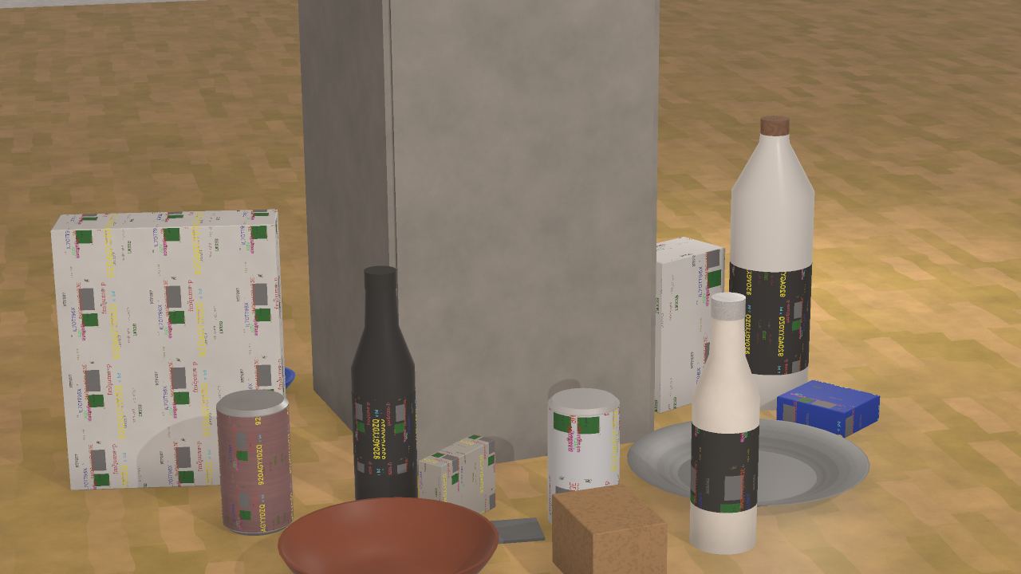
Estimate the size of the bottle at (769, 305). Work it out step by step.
True span ≈ 31.7 cm
Endpoints: (767, 410), (774, 116)
Span in pixels = sqrt((774 - 767)^2 + (410 - 116)^2) = 294 px
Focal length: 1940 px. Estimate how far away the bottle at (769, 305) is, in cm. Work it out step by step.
Depth = focal length * true span / span in pixels = 1940 * 31.7 / 294 = 209.2 cm
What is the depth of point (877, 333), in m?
2.349
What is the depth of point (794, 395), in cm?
205.3
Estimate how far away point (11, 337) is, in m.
2.364
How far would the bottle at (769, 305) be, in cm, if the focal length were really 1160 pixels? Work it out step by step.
Depth = focal length * true span / span in pixels = 1160 * 31.7 / 294 = 125.1 cm
